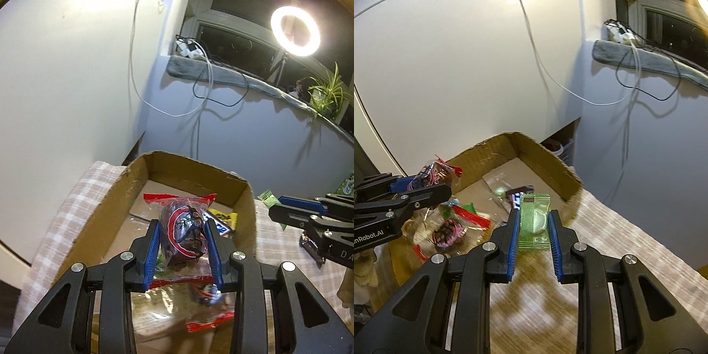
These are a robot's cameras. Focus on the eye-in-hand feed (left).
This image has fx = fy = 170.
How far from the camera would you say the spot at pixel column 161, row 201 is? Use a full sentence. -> The spot at pixel column 161, row 201 has a depth from the camera of 0.118 m.
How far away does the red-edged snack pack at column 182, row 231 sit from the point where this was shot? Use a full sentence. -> Looking through the camera, the red-edged snack pack at column 182, row 231 is about 0.092 m away.
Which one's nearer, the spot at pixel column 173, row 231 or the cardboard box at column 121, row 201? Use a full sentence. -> Weighing the spot at pixel column 173, row 231 against the cardboard box at column 121, row 201 for camera distance, the nearer is the spot at pixel column 173, row 231.
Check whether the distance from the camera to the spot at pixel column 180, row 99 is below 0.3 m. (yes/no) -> No.
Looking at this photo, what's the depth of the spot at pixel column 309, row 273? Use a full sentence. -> The spot at pixel column 309, row 273 appears at a camera distance of 0.190 m.
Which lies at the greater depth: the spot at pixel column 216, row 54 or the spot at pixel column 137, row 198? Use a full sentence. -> When the spot at pixel column 216, row 54 and the spot at pixel column 137, row 198 are compared by camera distance, the farther is the spot at pixel column 216, row 54.
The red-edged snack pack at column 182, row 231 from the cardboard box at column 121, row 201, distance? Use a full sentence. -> The distance of the red-edged snack pack at column 182, row 231 from the cardboard box at column 121, row 201 is about 0.137 m.
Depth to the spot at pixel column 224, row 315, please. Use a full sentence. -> In camera coordinates, the spot at pixel column 224, row 315 has a depth of 0.101 m.
